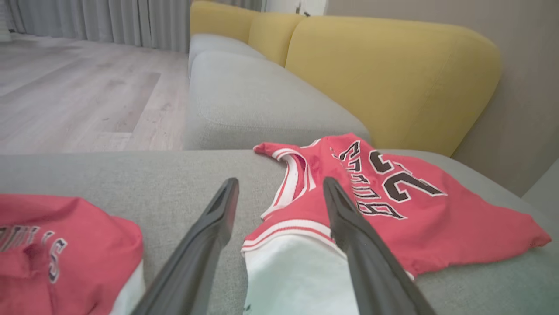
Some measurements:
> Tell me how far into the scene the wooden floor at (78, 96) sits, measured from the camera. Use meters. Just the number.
1.202
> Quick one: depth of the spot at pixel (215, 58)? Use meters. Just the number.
1.051
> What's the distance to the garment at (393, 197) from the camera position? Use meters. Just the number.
0.284
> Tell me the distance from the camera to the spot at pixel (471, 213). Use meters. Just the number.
0.293
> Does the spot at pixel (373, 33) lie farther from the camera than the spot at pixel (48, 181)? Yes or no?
Yes.
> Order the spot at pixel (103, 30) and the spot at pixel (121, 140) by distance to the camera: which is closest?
spot at pixel (121, 140)
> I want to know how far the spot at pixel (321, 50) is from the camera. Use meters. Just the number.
1.056
